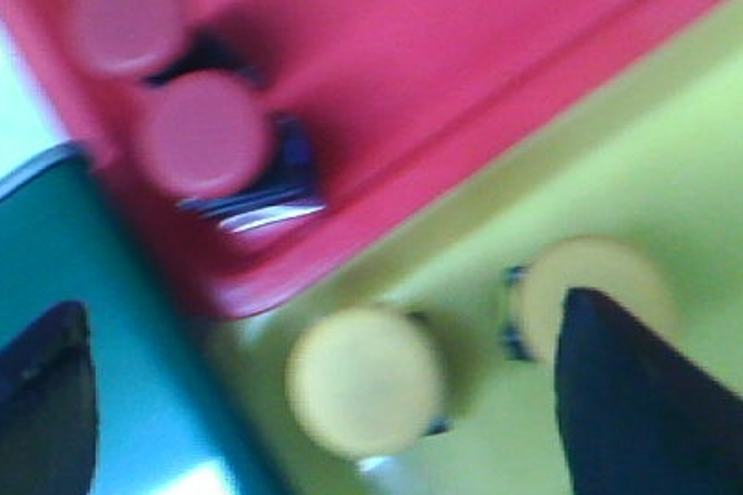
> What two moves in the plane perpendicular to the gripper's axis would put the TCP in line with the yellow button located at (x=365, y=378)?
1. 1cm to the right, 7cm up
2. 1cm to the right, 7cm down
2
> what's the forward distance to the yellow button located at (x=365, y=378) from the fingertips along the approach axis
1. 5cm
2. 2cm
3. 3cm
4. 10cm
4
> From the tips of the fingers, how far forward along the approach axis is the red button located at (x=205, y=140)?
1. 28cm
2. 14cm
2
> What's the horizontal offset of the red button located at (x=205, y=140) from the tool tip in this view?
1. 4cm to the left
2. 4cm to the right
1
